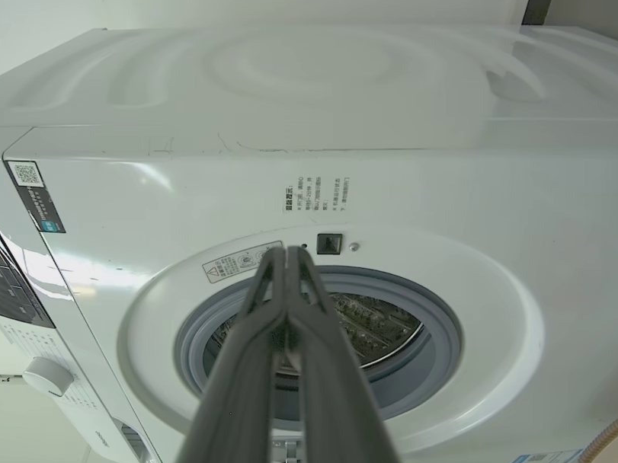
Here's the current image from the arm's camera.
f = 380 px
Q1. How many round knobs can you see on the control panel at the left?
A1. There is one round knob.

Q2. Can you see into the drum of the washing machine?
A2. Yes, partly

Q3. Please tell me the depth of the point at 549,110 as seen from the camera. I need it in centimeters. Leave out the unit.
A3. 33.7

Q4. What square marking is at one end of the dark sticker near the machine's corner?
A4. A QR code

Q5. In terms of distance to the camera, which is greater: the machine at 482,195 or the point at 43,403?
A5. point at 43,403

